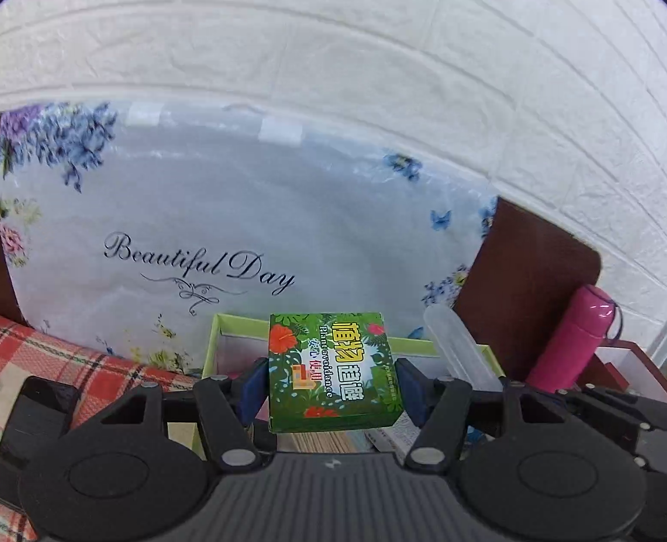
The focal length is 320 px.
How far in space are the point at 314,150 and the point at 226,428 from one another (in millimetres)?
196

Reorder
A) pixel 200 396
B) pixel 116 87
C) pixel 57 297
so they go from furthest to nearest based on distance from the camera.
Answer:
1. pixel 57 297
2. pixel 116 87
3. pixel 200 396

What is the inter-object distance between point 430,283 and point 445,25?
0.23 meters

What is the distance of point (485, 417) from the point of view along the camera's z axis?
85 millimetres

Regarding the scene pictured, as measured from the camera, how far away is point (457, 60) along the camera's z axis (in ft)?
0.68

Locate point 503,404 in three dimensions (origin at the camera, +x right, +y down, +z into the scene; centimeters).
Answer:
(5.1, 3.9, 7.9)

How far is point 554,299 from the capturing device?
1.028 ft

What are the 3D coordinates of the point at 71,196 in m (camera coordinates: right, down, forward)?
(-0.226, -0.068, 0.202)

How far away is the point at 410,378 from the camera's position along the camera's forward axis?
12.1 centimetres

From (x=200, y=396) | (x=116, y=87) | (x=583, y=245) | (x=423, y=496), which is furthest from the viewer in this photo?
(x=583, y=245)

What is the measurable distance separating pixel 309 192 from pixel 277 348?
0.13 m

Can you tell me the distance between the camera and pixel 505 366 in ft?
1.17

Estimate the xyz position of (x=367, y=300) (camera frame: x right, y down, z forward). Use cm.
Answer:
(3.1, 2.6, 28.2)

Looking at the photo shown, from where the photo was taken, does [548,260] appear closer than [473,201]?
No

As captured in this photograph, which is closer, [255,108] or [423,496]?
[423,496]

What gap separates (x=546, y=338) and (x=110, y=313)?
1.678ft

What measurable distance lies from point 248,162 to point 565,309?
391 millimetres

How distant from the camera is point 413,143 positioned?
0.798ft

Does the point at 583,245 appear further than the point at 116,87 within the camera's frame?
Yes

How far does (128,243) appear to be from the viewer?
0.23 metres

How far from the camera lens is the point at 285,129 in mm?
212

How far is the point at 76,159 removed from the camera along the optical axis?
0.19 metres

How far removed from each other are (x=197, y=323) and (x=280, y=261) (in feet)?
0.34
